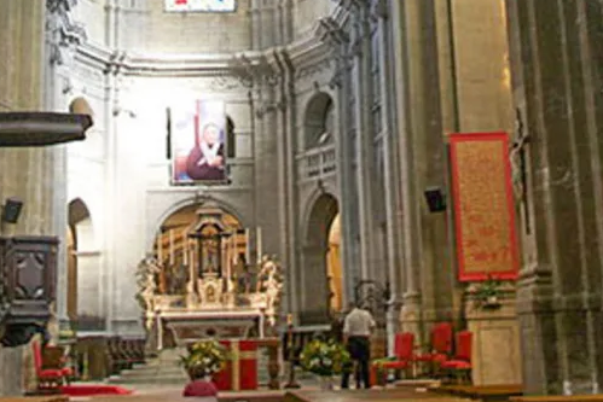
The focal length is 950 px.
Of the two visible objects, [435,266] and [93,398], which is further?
[435,266]

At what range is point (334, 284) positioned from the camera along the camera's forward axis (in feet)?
103

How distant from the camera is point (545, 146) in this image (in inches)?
429

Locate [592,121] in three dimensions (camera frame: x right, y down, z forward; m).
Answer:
(3.21, -0.88, 10.59)

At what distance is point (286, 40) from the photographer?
97.0 feet

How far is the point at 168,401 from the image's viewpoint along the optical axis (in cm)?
1105

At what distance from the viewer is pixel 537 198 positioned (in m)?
11.0

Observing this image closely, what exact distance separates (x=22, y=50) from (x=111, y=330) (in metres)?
11.4

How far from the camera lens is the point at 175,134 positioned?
96.1ft

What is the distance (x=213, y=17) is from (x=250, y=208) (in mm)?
6333

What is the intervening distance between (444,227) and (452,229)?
3.03 feet

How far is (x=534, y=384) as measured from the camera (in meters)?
10.6

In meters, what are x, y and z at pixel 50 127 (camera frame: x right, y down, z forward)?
(-3.38, -0.99, 12.62)

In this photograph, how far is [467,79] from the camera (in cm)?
1690

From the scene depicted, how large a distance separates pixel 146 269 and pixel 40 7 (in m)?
9.78

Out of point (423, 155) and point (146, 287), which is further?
point (146, 287)

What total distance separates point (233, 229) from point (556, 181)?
18.5 metres

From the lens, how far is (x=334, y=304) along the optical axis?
3015 centimetres

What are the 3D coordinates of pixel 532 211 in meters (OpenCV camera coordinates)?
(2.67, 0.13, 11.10)

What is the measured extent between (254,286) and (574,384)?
16.9m

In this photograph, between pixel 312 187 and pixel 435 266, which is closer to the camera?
pixel 435 266

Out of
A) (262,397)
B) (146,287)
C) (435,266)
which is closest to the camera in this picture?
(262,397)

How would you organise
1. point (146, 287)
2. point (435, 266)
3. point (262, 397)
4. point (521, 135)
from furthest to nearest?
1. point (146, 287)
2. point (435, 266)
3. point (262, 397)
4. point (521, 135)
